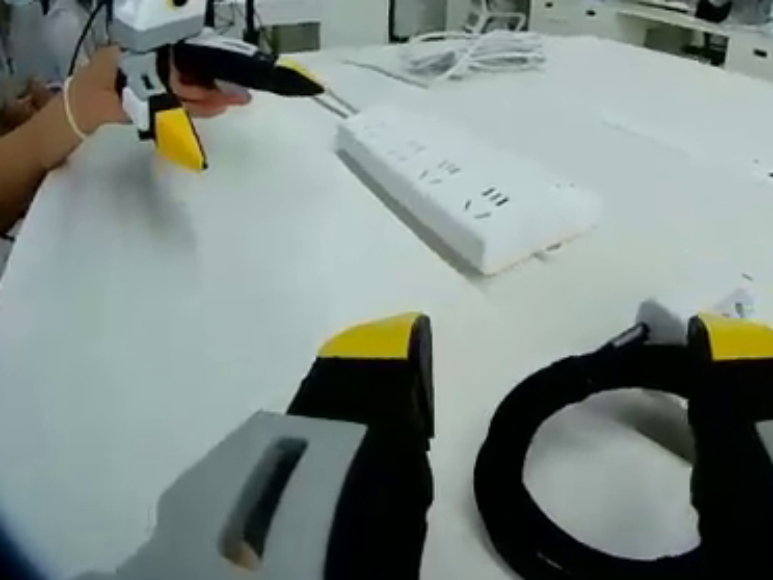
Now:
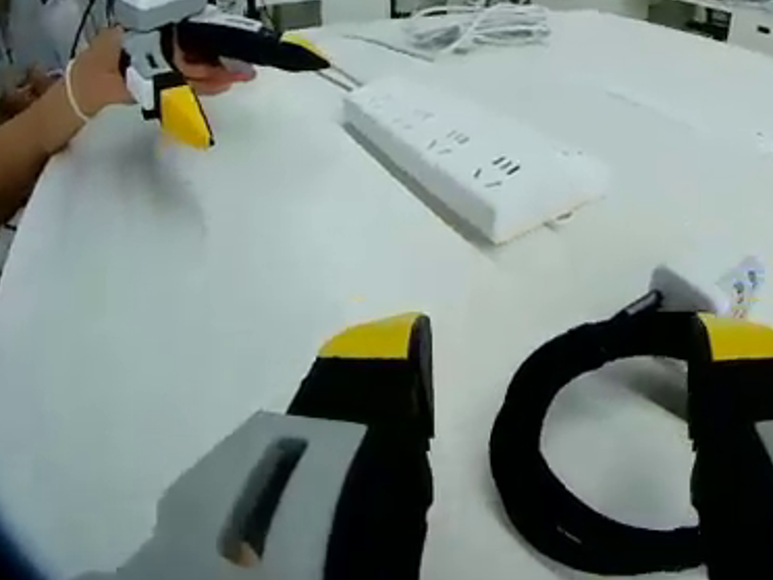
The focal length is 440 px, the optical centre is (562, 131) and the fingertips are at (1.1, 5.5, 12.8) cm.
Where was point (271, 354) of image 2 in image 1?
[261, 380]
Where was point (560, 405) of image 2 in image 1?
[544, 437]
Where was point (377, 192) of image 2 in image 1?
[370, 222]
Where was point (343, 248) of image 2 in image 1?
[335, 277]
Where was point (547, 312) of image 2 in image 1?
[535, 344]
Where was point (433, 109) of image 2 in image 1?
[426, 142]
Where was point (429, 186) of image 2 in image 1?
[420, 216]
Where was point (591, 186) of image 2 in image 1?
[582, 218]
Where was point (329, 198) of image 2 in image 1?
[322, 226]
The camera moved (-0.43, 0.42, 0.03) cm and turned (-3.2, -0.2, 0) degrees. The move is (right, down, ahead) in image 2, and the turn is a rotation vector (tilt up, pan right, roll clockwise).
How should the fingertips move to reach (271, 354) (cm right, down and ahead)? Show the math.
In image 1: (261, 380)
Lens distortion: too large to triangulate
Depth ≈ 13.3 cm
Right of the camera ≈ -11.9 cm
Down from the camera ≈ 9.1 cm
From the fingertips = (right, down, depth) − fingertips = (-11.9, 9.1, 13.3) − (1.1, 5.5, 12.8) = (-13.0, 3.6, 0.5) cm
Between the fingers? no
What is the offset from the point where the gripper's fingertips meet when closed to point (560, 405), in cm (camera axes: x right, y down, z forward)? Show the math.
In image 1: (544, 437)
Lens distortion: too large to triangulate
Depth ≈ 13.8 cm
Right of the camera ≈ -0.1 cm
Down from the camera ≈ 10.0 cm
From the fingertips = (right, down, depth) − fingertips = (-0.1, 10.0, 13.8) − (1.1, 5.5, 12.8) = (-1.2, 4.5, 1.0) cm
Between the fingers? no
